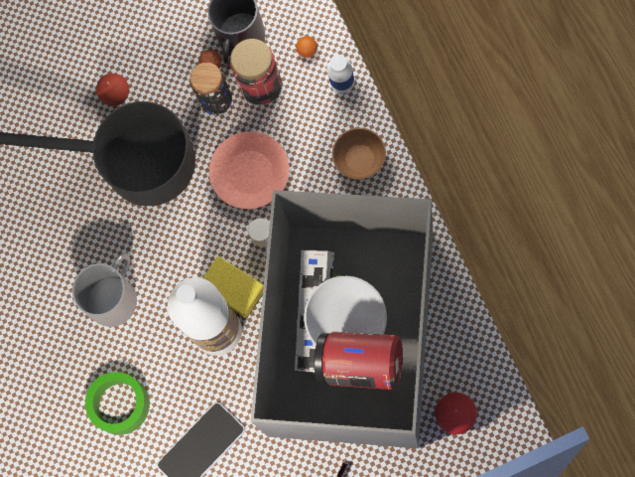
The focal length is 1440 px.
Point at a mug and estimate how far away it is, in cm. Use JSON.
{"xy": [105, 293], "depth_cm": 256.5}
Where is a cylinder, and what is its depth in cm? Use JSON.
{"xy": [259, 232], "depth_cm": 252.6}
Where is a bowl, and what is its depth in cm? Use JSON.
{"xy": [358, 153], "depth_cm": 258.5}
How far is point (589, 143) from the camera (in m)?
3.40
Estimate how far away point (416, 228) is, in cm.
249.8
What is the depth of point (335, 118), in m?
2.61
